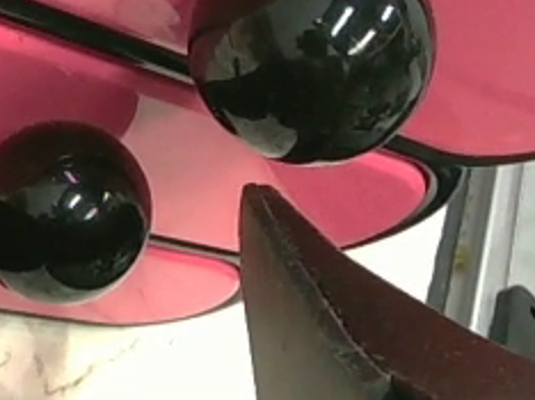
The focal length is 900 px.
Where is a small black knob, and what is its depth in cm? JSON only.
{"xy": [60, 209], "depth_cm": 14.1}
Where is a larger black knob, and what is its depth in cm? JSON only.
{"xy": [309, 40], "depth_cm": 10.3}
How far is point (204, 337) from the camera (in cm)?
28.7
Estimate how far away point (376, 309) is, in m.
0.091
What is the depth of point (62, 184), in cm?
14.1
